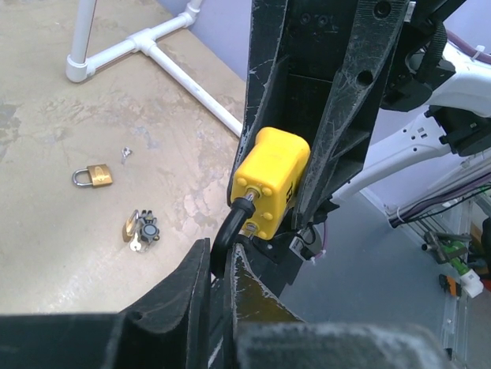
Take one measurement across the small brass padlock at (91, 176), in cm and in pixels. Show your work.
Actual size ≈ 5.9 cm
Edges: (72, 179), (110, 174)
Size in the image = √((110 - 72)² + (179 - 174)²) = 38 px
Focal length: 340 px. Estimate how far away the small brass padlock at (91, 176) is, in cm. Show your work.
Distance from the camera = focal length · actual size / size in the image = 340 · 5.9 / 38 = 52.8 cm
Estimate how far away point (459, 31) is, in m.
0.650
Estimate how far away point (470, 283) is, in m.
0.884
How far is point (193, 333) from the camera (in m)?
0.074
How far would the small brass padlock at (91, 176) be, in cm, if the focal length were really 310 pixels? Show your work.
Distance from the camera = focal length · actual size / size in the image = 310 · 5.9 / 38 = 48.1 cm
